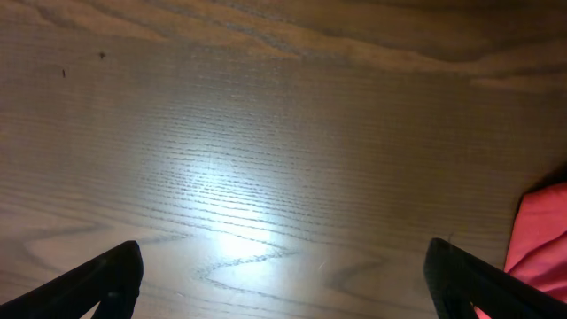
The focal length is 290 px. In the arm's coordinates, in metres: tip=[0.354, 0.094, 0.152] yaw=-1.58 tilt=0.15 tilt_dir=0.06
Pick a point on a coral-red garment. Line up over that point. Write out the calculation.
Coral-red garment: pixel (536, 257)
Spot straight below the gripper: (283, 146)
Error right in the image ≈ 0.241 m
Error up in the image ≈ -0.105 m
Image right, in the arm's axes = (cos(yaw), sin(yaw)) = (cos(-1.58), sin(-1.58)) = (-0.009, -1.000)
Image up, in the arm's axes = (-sin(yaw), cos(yaw)) = (1.000, -0.009)
Move = error right × image right + error up × image up = 0.241 × (-0.009, -1.000) + (-0.105) × (1.000, -0.009) = (-0.107, -0.240) m
Target = tip + move = (0.354, 0.094) + (-0.107, -0.240) = (0.247, -0.146) m
Distance to move = √((-0.107)² + (-0.240)²) = 0.263 m
Lined up to begin with (within 0.02 m)? 0.263 ≥ 0.02, so no
